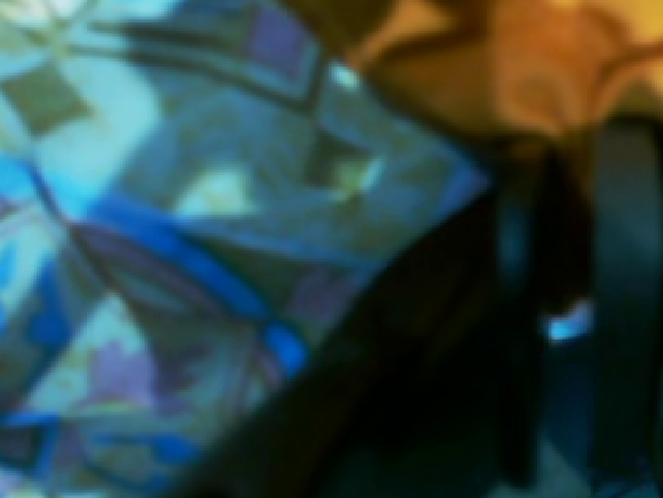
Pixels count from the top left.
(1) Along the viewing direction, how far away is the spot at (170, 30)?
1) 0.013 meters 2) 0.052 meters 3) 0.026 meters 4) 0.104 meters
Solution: 4) 0.104 meters
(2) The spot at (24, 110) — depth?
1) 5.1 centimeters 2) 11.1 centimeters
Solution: 2) 11.1 centimeters
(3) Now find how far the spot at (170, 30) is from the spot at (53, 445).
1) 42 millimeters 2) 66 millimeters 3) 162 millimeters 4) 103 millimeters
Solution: 2) 66 millimeters
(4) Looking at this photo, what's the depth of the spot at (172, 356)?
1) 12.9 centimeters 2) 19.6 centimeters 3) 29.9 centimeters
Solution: 1) 12.9 centimeters
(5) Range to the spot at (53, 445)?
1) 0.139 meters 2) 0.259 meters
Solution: 1) 0.139 meters
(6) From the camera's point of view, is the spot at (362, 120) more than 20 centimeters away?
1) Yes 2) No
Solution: 2) No
